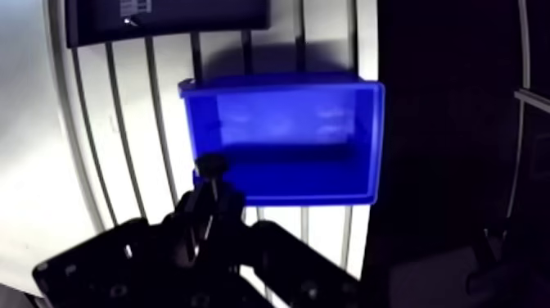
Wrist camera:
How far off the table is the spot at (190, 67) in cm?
0.0
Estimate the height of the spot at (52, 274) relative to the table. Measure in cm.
23.9
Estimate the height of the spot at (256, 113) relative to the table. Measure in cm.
0.0
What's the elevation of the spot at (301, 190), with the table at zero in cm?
6.6
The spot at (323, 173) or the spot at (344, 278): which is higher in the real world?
spot at (344, 278)
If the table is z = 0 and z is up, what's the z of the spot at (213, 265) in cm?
22.7
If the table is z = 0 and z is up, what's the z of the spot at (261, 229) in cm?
19.8
